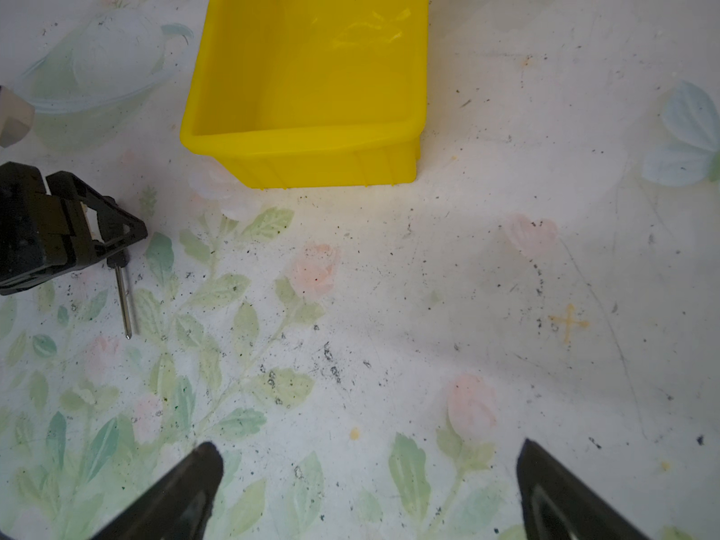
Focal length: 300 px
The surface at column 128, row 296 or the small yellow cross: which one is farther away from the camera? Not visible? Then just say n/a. surface at column 128, row 296
